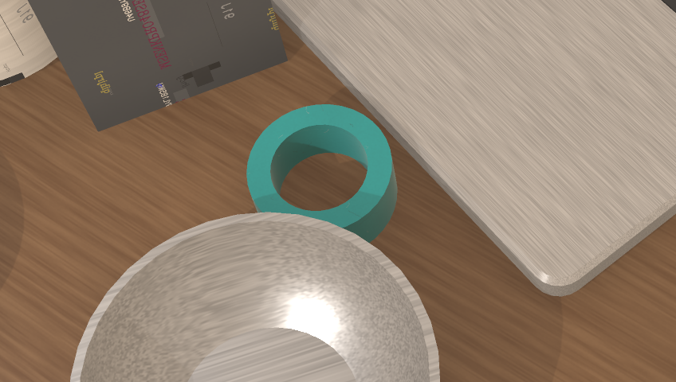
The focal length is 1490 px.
The picture puts pixel (x=462, y=2) at a depth of fifty-one centimetres.
Between pixel (x=209, y=275) and pixel (x=448, y=37), the distance is twelve centimetres.
The Euclidean distance from pixel (x=73, y=17) to pixel (x=206, y=327) measures eleven centimetres.
The depth of pixel (x=296, y=316) is forty-seven centimetres.
The distance between the camera and pixel (x=409, y=135) comes out to forty-nine centimetres.
From the look of it, pixel (x=206, y=327) is forty-seven centimetres from the camera.
